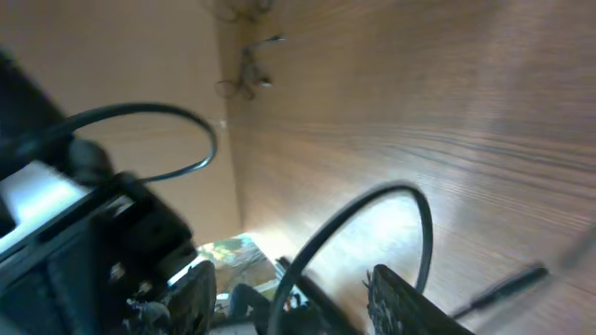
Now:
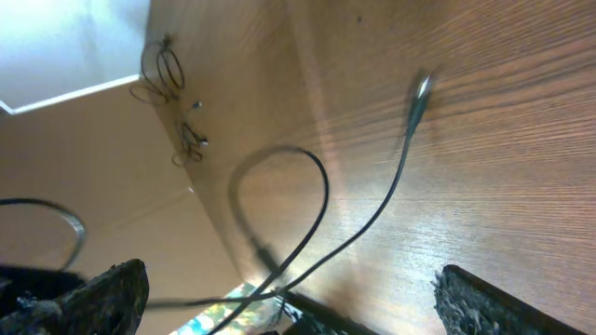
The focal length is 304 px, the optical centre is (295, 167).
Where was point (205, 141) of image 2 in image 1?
[267, 83]
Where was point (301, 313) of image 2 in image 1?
[306, 300]
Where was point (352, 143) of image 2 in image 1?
[506, 176]
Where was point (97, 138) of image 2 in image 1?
[146, 32]
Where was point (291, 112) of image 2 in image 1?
[421, 98]
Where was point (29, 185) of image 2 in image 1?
[61, 58]
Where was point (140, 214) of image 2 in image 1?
[165, 130]
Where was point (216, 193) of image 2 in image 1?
[254, 140]
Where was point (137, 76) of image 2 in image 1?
out of view
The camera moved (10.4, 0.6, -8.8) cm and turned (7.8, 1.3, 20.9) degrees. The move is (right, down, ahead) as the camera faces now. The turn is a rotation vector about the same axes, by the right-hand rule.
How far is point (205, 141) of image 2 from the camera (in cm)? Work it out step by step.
Match in image 1: (267, 83)
Lens distortion: small
Without the rotation = (267, 83) rotated by (-7.8, -1.3, -20.9) degrees = (241, 141)
Shift in x = 241 - 205 = 36 px
Pixels from centre = 241 - 295 = -54 px
Depth = (focal length · move right - pixels from centre · move ahead) / shift = (304 · 10.4 - (-54) · (-8.8)) / 36 = (3161.6 - 475.2) / 36 = 2686.4 / 36 = 74.6 cm
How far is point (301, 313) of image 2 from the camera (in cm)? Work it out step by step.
Match in image 1: (306, 300)
Lens distortion: small
Without the rotation = (306, 300) rotated by (-7.8, -1.3, -20.9) degrees = (358, 339)
Shift in x = 358 - 301 = 57 px
Pixels from centre = 358 - 295 = 63 px
Depth = (focal length · move right - pixels from centre · move ahead) / shift = (304 · 10.4 - 63 · (-8.8)) / 57 = (3161.6 - (-554.4)) / 57 = 3716 / 57 = 65.2 cm
